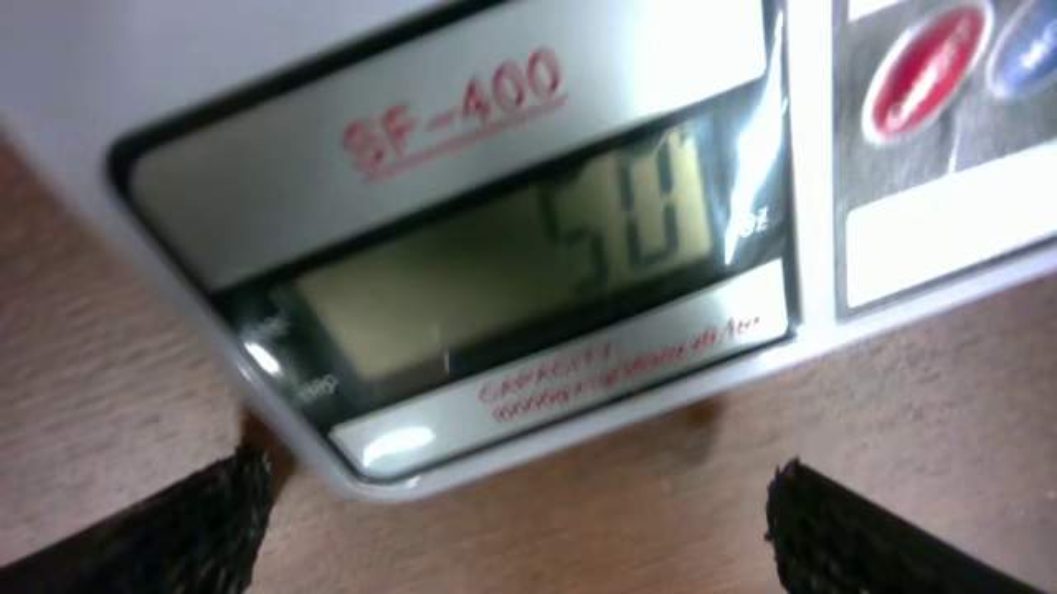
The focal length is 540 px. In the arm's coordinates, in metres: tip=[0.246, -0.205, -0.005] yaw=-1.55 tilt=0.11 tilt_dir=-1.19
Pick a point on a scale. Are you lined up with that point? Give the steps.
Scale: pixel (504, 225)
Spot straight below the gripper: (520, 458)
Error right in the image ~ -0.004 m
Error up in the image ~ 0.052 m
Image right, in the arm's axes = (cos(yaw), sin(yaw)) = (cos(-1.55), sin(-1.55)) = (0.021, -1.000)
Image up, in the arm's axes = (-sin(yaw), cos(yaw)) = (1.000, 0.021)
Move = error right * image right + error up * image up = -0.004 * (0.021, -1.000) + 0.052 * (1.000, 0.021) = (0.052, 0.005) m
New position = tip + move = (0.246, -0.205) + (0.052, 0.005) = (0.298, -0.200) m
Distance to move = sqrt(0.052**2 + 0.005**2) = 0.052 m
Lined up (within 0.02 m)? 0.052 >= 0.02, so no
